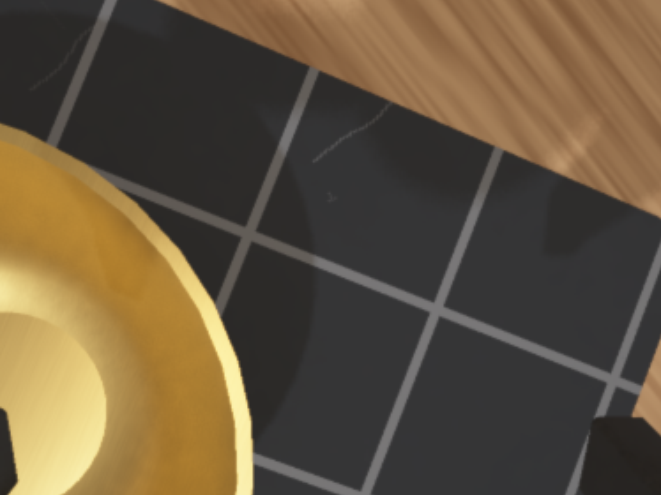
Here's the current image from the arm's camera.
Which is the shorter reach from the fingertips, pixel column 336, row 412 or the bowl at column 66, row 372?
Pixel column 336, row 412.
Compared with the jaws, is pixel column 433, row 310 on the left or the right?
Right.
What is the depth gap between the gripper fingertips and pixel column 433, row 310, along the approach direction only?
7.1 centimeters.
